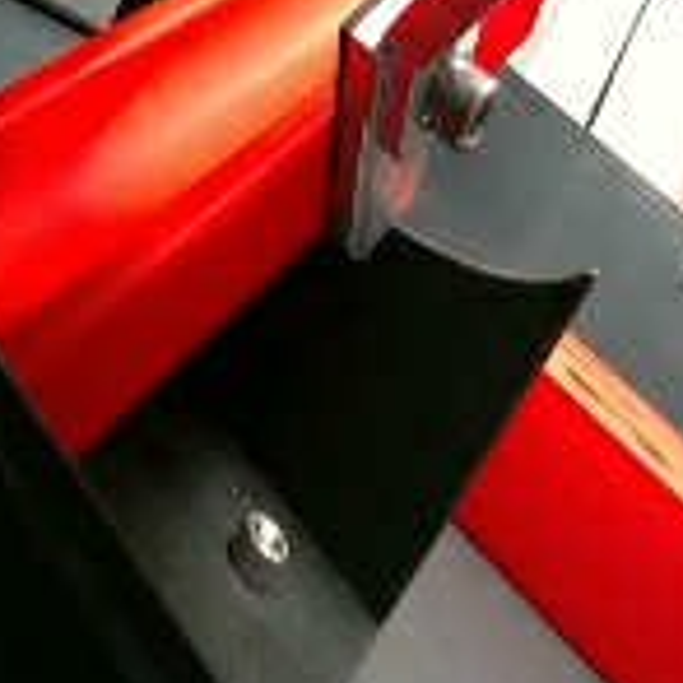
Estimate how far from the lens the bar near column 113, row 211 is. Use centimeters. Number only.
10.1
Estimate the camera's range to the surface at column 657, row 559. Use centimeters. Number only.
24.1
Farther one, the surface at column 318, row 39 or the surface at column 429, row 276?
surface at column 429, row 276
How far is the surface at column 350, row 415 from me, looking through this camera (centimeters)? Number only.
15.6
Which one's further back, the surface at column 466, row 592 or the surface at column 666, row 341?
surface at column 666, row 341
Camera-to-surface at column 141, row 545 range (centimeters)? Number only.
11.9
